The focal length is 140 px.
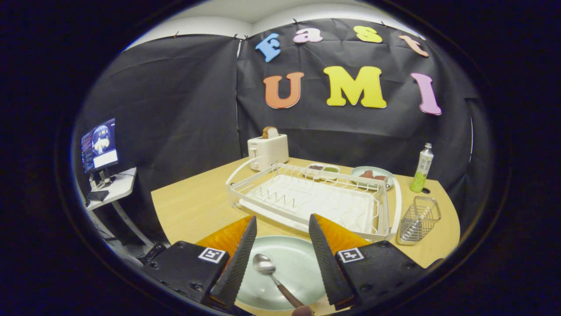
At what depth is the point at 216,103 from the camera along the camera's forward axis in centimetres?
87.7

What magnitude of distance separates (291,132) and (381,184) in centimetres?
67.9

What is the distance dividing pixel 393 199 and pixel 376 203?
9.7 centimetres

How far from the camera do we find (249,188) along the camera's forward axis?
456 mm

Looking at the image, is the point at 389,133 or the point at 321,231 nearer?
the point at 321,231

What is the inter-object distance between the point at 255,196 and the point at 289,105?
2.343 ft

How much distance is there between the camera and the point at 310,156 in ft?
2.957

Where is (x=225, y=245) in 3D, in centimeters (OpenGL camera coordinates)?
(-4.4, -7.1, -7.9)

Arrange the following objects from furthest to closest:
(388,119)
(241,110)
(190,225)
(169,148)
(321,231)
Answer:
(241,110) → (169,148) → (388,119) → (190,225) → (321,231)

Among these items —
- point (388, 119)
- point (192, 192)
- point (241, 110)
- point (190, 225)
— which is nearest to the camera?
point (190, 225)

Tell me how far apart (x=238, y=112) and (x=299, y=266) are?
1161mm

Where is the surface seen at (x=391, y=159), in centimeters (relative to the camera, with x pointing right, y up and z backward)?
(61.4, 1.2, -64.2)

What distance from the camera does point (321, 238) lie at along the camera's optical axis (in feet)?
0.310

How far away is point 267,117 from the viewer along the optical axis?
96.7 centimetres

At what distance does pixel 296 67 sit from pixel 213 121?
28.80 inches

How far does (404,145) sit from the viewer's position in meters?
0.574

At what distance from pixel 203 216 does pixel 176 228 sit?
9.9cm

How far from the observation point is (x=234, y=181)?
524 mm

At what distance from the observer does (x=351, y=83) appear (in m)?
0.619

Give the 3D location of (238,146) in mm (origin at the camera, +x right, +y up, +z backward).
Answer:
(-379, 146, -1120)

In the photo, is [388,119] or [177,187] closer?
[177,187]

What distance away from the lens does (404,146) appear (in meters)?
0.574

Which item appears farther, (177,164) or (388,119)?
(177,164)
